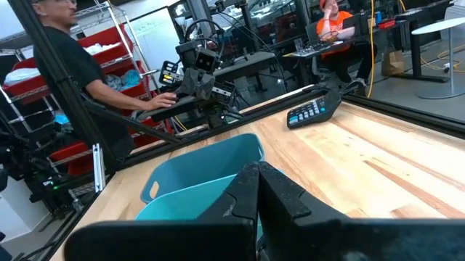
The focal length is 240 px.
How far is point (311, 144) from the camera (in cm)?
50.3
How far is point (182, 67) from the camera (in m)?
0.655
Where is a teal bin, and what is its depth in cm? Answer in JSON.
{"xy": [213, 162], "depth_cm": 47.0}
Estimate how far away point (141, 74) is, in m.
2.262
